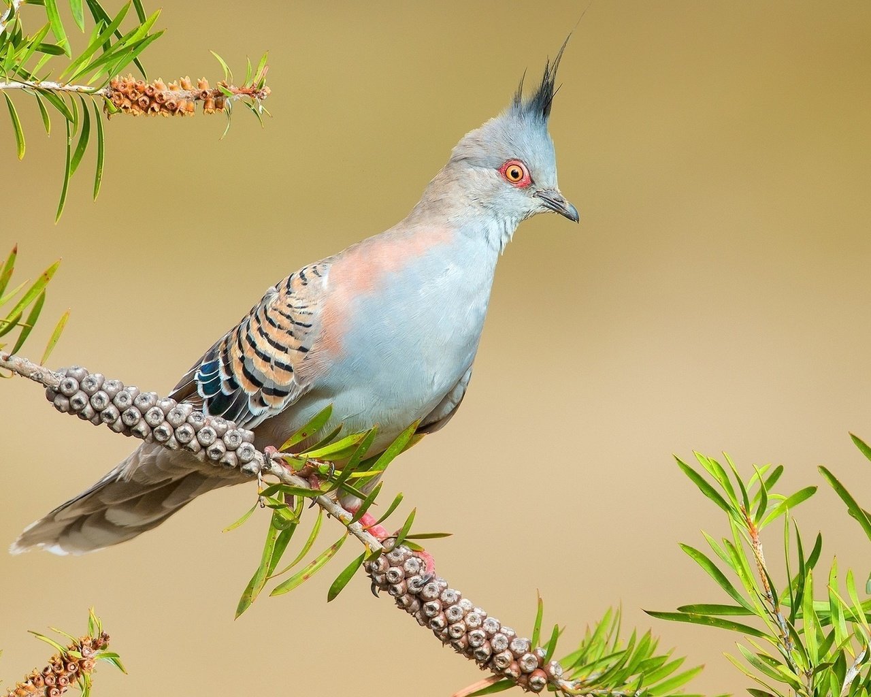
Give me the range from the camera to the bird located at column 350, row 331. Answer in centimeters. 67.8cm
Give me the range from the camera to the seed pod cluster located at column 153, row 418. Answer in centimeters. 49.8cm
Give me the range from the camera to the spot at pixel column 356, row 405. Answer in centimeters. 67.8cm
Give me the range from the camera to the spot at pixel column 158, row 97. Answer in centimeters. 49.7cm
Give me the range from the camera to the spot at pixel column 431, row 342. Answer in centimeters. 68.2cm
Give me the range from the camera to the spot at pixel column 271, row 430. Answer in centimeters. 71.1cm
